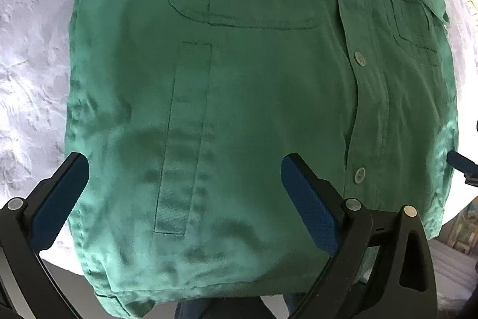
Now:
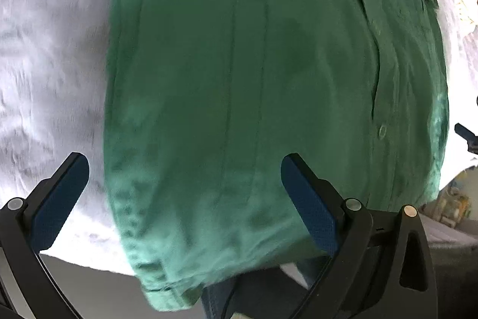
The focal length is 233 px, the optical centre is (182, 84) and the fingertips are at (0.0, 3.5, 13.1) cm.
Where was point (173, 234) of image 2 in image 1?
[111, 252]
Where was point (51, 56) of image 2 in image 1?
[30, 97]
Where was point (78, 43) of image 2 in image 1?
[49, 89]
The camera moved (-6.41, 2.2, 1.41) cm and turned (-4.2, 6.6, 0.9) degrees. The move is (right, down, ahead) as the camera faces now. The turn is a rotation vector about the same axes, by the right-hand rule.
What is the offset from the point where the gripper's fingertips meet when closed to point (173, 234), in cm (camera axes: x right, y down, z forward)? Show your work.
In image 1: (111, 252)
Lens distortion: too large to triangulate
Depth by eye ≈ 15.6 cm
Right of the camera ≈ -0.7 cm
Down from the camera ≈ 11.8 cm
From the fingertips = (right, down, depth) − fingertips = (-0.7, 11.8, 15.6) − (0.0, 3.5, 13.1) = (-0.7, 8.3, 2.5) cm
Would the fingertips close on that exact spot? no
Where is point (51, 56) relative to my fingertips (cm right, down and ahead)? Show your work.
In image 1: (30, 97)
Lens distortion: too large to triangulate
Depth by eye ≈ 15.1 cm
Right of the camera ≈ -9.6 cm
Down from the camera ≈ -2.1 cm
From the fingertips = (right, down, depth) − fingertips = (-9.6, -2.1, 15.1) − (0.0, 3.5, 13.1) = (-9.6, -5.6, 2.0) cm
Would the fingertips close on that exact spot? no
